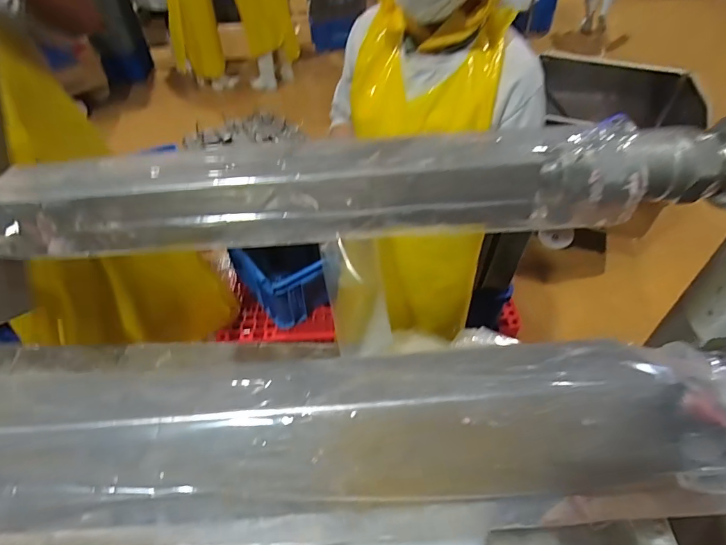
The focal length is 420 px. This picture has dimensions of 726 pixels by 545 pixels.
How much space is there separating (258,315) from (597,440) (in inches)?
61.58

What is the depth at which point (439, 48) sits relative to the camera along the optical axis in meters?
0.712

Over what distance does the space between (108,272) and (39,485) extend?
1.080 meters

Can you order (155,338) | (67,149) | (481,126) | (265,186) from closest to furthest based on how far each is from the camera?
(265,186)
(481,126)
(67,149)
(155,338)

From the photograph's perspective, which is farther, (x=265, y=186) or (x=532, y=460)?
(x=265, y=186)

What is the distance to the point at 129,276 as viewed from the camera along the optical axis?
126.3 cm

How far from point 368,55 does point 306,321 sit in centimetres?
110.2

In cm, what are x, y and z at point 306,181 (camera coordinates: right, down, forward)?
(-6.0, -9.5, 44.4)

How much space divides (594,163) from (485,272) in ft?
3.092

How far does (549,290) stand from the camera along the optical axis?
2.226m

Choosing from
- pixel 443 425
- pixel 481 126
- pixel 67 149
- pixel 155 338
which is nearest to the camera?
pixel 443 425

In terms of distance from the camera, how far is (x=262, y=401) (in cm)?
27.4

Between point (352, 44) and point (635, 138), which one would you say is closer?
point (635, 138)

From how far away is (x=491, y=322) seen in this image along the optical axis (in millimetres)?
1541

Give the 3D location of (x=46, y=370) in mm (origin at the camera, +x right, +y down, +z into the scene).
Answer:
(-728, 226, 970)

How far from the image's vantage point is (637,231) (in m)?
1.905

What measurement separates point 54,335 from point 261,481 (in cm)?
129.2

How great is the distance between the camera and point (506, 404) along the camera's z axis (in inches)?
10.15

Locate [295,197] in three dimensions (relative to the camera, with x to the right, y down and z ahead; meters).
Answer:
(-0.072, -0.081, 0.453)

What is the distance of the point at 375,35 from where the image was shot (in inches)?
30.55

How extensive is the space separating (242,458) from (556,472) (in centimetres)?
19.8

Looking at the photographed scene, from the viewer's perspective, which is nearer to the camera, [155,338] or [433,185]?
[433,185]

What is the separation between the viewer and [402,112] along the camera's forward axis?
30.44 inches
